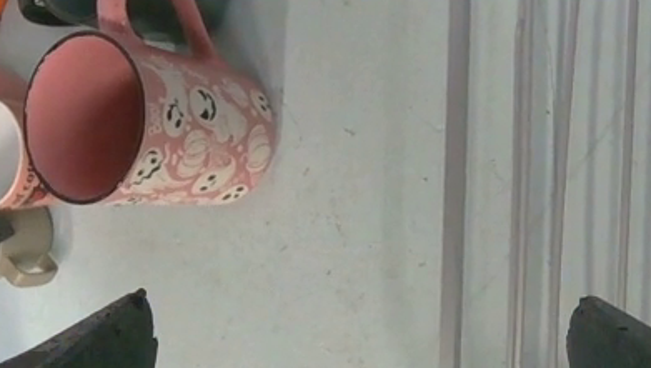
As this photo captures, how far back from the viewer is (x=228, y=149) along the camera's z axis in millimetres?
408

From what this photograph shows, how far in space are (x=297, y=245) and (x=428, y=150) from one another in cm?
10.2

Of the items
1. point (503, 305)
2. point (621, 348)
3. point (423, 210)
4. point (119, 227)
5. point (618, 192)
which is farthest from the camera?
point (119, 227)

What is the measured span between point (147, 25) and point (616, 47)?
0.868 feet

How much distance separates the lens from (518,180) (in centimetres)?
37.4

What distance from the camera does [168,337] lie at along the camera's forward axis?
1.614 ft

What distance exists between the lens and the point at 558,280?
14.21 inches

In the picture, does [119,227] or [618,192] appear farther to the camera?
[119,227]

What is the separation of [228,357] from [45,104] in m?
0.191

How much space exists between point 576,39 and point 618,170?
7.0cm

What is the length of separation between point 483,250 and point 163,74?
19.0 centimetres

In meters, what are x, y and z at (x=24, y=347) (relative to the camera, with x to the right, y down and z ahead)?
(-0.234, 0.128, 0.565)

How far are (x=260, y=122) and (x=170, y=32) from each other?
8.2cm

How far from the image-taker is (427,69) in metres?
0.402

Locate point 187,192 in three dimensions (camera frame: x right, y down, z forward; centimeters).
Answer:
(-7.5, 0.5, 40.1)

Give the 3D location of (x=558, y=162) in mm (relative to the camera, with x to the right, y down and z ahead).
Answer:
(120, -11, 364)

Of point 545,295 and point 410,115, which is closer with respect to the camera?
point 545,295

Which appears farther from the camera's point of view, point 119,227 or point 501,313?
point 119,227

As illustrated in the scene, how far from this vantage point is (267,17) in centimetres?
45.8

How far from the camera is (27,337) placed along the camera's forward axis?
56.4 cm

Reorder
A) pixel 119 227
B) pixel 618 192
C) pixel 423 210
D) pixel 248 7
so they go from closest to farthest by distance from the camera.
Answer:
pixel 618 192
pixel 423 210
pixel 248 7
pixel 119 227

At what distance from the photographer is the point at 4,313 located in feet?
1.894

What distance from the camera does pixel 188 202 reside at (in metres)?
0.419
